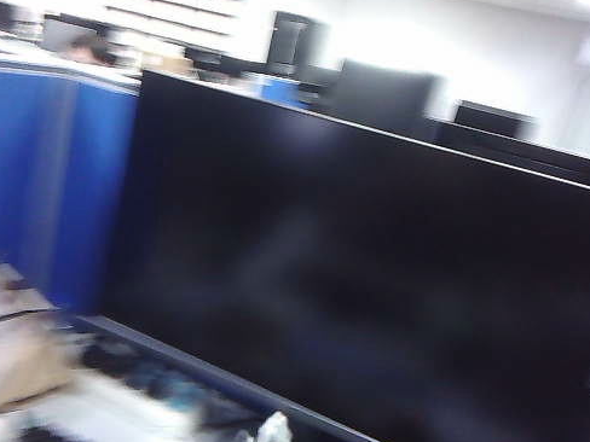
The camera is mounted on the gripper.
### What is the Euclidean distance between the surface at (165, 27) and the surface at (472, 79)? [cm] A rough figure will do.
roughly 258 cm

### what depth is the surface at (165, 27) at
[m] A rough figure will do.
Approximately 4.62 m.

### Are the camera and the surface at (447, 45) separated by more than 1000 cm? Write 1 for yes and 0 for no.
0

